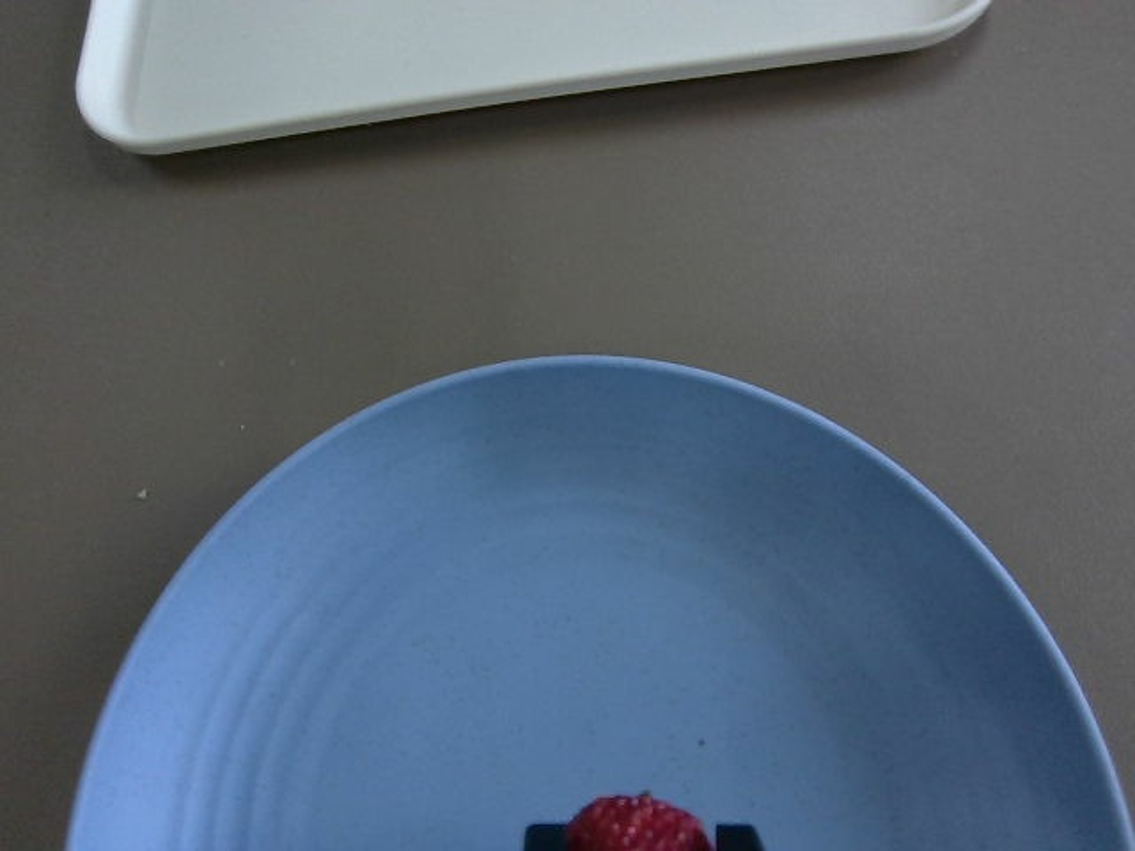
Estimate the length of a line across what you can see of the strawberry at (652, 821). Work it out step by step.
Physical size ~ 2.3 cm
Endpoints: (571, 821), (697, 821)
Apparent size = 697 - 571 = 126 px
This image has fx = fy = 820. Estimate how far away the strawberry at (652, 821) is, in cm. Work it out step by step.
Depth = focal length * physical size / apparent size = 820 * 2.3 / 126 = 15.0 cm
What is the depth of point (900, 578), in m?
0.19
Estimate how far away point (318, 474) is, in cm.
20.5
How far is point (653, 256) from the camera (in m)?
0.24
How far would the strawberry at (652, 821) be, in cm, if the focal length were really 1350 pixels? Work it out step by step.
Depth = focal length * physical size / apparent size = 1350 * 2.3 / 126 = 24.6 cm
